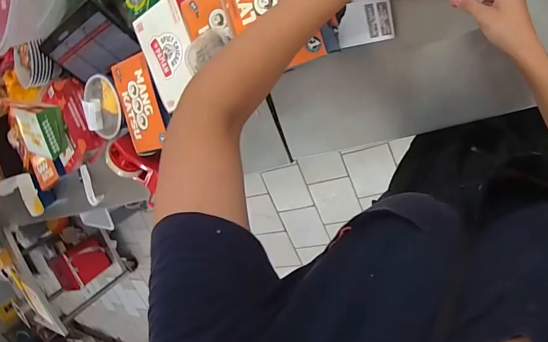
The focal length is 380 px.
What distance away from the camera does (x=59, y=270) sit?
2632mm

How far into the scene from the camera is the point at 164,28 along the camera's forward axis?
1.945 ft

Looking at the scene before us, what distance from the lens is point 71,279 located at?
96.15 inches

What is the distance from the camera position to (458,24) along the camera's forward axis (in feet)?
1.64

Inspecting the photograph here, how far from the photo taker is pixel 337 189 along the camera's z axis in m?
1.52

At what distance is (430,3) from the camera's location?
1.644ft

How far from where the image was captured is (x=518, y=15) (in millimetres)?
307

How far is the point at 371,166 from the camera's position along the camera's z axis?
1.34m

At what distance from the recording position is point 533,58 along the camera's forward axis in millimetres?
302
